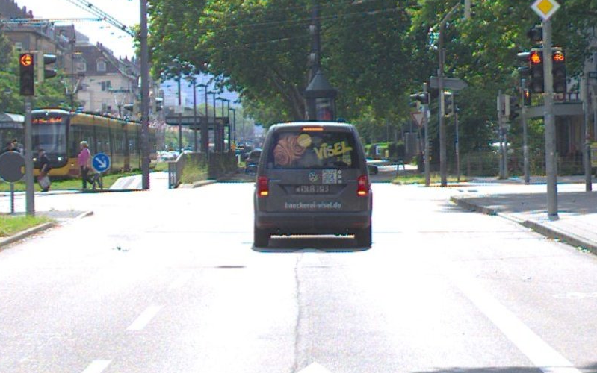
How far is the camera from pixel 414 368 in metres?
17.3

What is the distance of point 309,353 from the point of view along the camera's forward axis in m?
18.6

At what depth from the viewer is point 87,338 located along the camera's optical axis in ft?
65.2

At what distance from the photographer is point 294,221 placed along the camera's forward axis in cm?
3707

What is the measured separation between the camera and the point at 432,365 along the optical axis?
17.7 metres

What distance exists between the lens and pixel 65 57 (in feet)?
159

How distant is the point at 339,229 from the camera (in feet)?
122

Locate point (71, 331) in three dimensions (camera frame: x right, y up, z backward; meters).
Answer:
(-1.82, -1.16, -20.67)

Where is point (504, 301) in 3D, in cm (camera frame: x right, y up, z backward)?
(201, -111, -2491)

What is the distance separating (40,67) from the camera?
48334 millimetres

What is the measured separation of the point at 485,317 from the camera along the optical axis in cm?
2262
